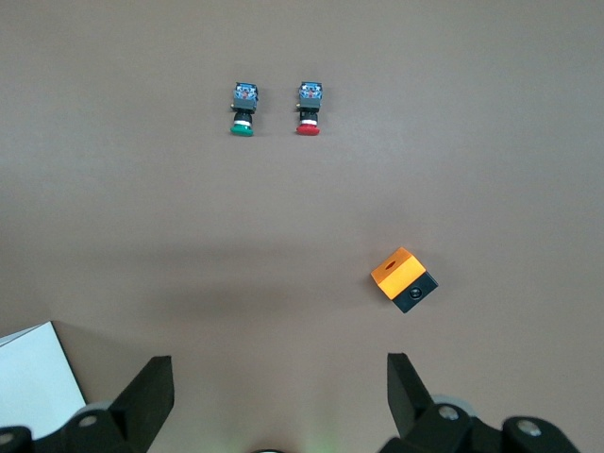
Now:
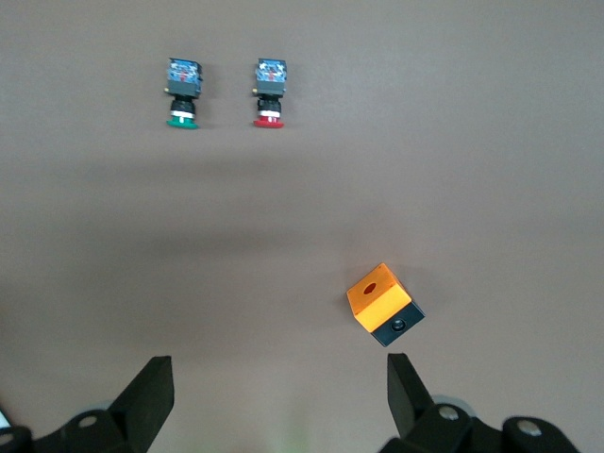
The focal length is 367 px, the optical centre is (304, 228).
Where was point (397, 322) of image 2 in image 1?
[415, 291]
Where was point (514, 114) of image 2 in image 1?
[504, 123]
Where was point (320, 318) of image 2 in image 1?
[348, 297]
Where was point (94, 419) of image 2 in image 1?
on the gripper
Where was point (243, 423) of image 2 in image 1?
[279, 399]
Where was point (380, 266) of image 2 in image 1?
[399, 249]
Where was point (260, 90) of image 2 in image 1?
[302, 104]
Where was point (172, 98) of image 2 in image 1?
[235, 113]
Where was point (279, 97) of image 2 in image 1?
[316, 111]
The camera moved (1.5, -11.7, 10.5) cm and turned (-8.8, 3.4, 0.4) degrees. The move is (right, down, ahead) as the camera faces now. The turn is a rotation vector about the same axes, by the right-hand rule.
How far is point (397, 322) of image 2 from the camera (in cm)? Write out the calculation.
Same point in image 1: (415, 291)
Lens distortion: small
With the camera's turn undone = (415, 291) rotated by (8.8, -3.4, -0.4) degrees = (390, 233)
Shift in y = 233 - 322 = -89 px
Pixels from centre = 233 - 228 = 5 px
Depth = (focal length * move down - pixels from centre * move ahead) / shift = (367 * (-11.7) - 5 * 10.5) / (-89) = (-4293.9 - 52.5) / (-89) = -4346.4 / (-89) = 48.8 cm
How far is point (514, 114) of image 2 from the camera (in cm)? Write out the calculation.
Same point in image 1: (504, 123)
Lens distortion: small
With the camera's turn undone = (504, 123) rotated by (8.8, -3.4, -0.4) degrees = (486, 62)
Shift in y = 62 - 114 = -52 px
Pixels from centre = 62 - 228 = -166 px
Depth = (focal length * move down - pixels from centre * move ahead) / shift = (367 * (-11.7) - (-166) * 10.5) / (-52) = (-4293.9 - (-1743)) / (-52) = -2550.9 / (-52) = 49.1 cm
